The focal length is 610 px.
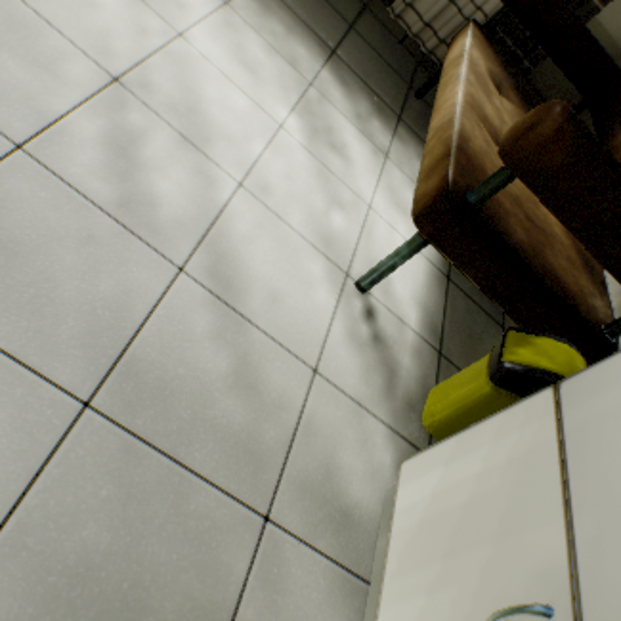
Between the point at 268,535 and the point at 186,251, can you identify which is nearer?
the point at 268,535

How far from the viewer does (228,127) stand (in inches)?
88.6

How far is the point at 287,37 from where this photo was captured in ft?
9.68

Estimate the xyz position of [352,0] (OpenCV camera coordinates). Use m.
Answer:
(0.28, -1.99, 3.84)

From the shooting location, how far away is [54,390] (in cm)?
136

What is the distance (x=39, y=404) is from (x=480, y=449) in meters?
1.00

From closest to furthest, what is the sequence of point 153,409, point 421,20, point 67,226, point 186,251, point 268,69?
point 153,409
point 67,226
point 186,251
point 268,69
point 421,20

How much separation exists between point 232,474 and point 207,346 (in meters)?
0.35

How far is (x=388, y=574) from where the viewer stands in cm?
149

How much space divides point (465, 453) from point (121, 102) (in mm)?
1469

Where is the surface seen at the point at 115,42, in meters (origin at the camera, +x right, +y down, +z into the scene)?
(-0.64, -0.90, 2.08)

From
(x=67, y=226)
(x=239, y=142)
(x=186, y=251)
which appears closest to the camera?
(x=67, y=226)

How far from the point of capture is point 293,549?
1.53 m

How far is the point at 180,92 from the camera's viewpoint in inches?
85.4

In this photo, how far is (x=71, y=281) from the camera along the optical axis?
1.52 m

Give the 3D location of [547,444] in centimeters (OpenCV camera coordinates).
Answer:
(53, 30, 132)

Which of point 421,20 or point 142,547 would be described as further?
point 421,20

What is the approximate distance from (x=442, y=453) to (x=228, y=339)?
0.66 meters

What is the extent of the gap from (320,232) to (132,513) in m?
1.26

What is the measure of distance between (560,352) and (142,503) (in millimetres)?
1286

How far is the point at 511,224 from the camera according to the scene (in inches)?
80.5

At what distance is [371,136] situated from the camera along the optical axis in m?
3.00
